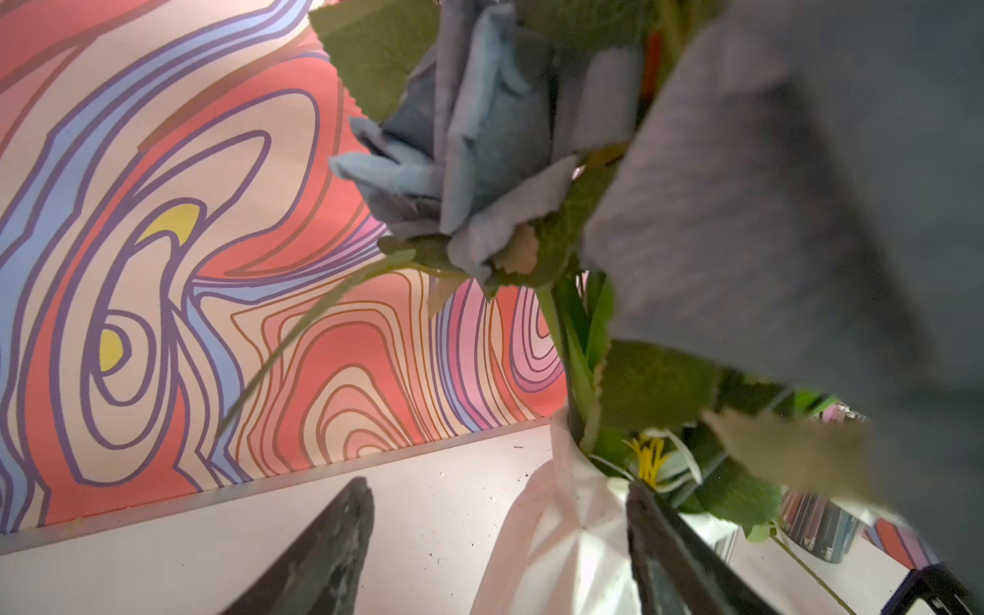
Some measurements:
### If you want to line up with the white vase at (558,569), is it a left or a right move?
Right

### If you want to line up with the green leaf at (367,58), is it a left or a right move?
Left

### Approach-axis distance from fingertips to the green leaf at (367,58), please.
0.06 meters

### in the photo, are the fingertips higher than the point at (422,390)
No

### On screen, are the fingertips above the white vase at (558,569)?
Yes

